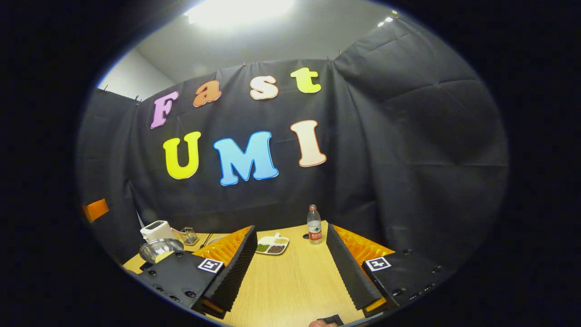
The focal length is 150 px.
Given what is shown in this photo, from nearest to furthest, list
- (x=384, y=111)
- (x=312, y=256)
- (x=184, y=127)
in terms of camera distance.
(x=312, y=256), (x=384, y=111), (x=184, y=127)

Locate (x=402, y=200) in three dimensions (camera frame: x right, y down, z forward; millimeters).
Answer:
(537, 185, 537)

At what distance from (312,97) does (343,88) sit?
0.25m

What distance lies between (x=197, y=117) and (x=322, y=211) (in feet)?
3.52

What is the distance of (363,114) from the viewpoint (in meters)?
0.75

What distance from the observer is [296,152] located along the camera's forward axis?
0.85 meters

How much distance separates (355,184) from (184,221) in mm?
1183

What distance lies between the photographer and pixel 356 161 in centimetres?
80.8

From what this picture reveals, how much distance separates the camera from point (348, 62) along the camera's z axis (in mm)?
744

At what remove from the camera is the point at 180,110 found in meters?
0.75

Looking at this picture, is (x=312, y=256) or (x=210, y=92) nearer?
(x=312, y=256)

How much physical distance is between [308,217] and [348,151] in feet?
1.65

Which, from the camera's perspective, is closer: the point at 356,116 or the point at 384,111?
the point at 384,111

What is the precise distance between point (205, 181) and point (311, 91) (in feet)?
3.17

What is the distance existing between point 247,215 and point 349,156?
2.422ft

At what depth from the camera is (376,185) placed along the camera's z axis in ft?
2.27

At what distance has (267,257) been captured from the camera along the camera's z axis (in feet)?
1.70

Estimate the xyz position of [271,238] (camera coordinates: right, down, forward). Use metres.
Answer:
(-0.103, 0.415, 0.666)

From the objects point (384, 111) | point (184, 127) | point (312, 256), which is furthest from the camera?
point (184, 127)

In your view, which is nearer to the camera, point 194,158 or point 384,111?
point 384,111

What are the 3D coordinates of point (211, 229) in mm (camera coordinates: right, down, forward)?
(-529, 467, 778)

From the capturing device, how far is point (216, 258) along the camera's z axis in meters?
0.07

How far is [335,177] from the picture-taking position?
2.834ft
